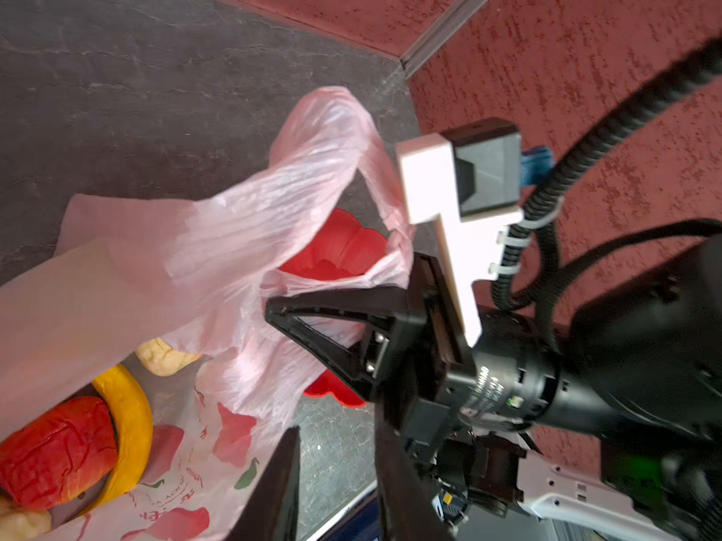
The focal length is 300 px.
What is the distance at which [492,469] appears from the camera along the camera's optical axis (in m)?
0.420

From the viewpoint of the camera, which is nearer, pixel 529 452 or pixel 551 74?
pixel 529 452

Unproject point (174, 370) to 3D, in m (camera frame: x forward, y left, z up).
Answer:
(0.285, 0.183, -0.091)

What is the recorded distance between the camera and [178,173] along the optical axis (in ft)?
1.173

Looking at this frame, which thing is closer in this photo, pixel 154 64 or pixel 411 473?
pixel 411 473

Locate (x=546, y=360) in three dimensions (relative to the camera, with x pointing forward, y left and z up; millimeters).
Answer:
(165, -95, -44)

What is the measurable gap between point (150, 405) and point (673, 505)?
1.281 ft

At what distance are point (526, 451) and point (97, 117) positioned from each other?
646mm

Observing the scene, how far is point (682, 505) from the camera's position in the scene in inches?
6.26

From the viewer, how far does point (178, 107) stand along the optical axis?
0.373 metres

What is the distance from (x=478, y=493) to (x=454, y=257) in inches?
16.35

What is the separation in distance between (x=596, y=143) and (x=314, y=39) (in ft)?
1.977

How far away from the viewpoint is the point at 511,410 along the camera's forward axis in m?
0.168

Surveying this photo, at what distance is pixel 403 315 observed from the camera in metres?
0.148

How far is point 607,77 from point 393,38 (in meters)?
0.417

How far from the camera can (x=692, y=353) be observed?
115 mm

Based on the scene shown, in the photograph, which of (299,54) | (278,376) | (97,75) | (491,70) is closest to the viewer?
(278,376)

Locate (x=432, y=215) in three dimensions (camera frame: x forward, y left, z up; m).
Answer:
(0.131, -0.029, 0.022)

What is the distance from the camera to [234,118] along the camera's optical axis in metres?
0.422

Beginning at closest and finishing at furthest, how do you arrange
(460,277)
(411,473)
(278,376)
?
(411,473), (460,277), (278,376)

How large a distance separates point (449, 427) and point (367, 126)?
136 millimetres

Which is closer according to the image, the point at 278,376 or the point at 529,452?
the point at 278,376

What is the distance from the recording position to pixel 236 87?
0.434 m
